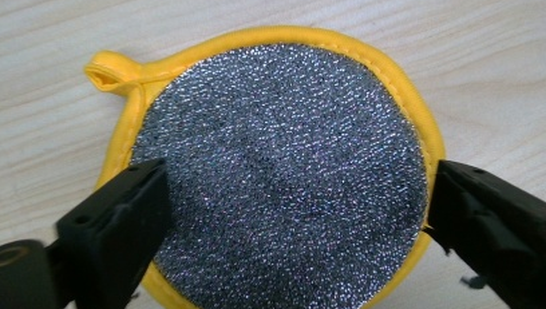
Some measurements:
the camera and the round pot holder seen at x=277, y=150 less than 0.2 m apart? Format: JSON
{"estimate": true}

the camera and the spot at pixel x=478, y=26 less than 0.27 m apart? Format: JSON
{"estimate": true}

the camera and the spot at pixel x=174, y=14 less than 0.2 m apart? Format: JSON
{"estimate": true}

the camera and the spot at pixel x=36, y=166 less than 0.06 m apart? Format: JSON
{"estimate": false}

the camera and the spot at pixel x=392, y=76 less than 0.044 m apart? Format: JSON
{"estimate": false}

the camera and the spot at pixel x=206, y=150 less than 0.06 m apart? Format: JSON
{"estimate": false}

